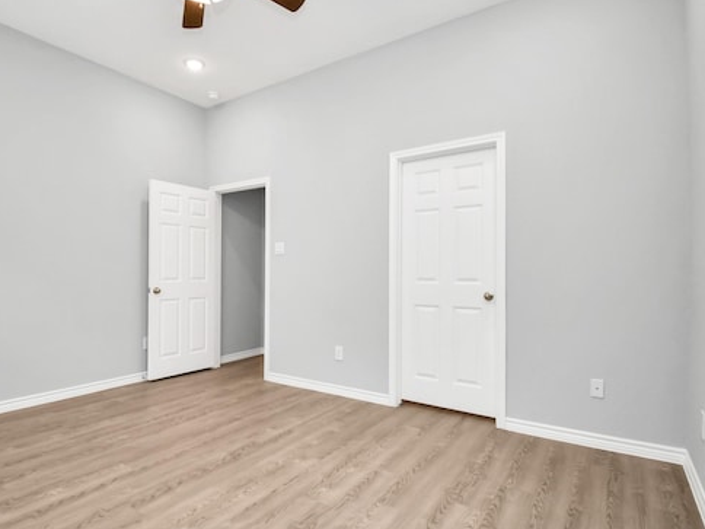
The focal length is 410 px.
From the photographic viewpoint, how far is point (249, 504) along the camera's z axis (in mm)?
1910

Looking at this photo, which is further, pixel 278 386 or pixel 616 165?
pixel 278 386

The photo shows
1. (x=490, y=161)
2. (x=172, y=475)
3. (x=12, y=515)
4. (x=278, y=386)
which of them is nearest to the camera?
(x=12, y=515)

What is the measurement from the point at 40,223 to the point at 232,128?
2221 mm

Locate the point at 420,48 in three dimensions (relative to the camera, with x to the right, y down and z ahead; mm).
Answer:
(544, -1795, 3520)

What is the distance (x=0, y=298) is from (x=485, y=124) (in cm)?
406

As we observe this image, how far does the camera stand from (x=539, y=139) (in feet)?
9.93

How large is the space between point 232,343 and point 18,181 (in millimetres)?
2907

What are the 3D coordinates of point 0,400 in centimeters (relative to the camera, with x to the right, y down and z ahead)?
(-284, 109, 300)

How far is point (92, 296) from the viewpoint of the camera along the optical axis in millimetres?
3680

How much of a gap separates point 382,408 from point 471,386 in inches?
29.0

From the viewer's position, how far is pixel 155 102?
169 inches

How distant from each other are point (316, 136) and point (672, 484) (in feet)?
11.8

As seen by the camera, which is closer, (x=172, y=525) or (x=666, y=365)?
(x=172, y=525)

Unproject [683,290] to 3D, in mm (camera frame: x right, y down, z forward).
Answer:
(1931, 157, 2635)

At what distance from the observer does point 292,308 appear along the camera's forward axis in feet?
13.6

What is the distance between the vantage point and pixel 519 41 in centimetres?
313

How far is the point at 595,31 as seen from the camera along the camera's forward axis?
289cm

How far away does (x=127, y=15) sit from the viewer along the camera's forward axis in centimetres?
308

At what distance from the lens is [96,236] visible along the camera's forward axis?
374 cm

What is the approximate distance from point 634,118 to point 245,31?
9.52 feet

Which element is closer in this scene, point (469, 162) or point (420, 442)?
point (420, 442)

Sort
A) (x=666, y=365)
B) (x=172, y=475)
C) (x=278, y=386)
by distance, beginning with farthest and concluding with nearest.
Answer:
(x=278, y=386), (x=666, y=365), (x=172, y=475)
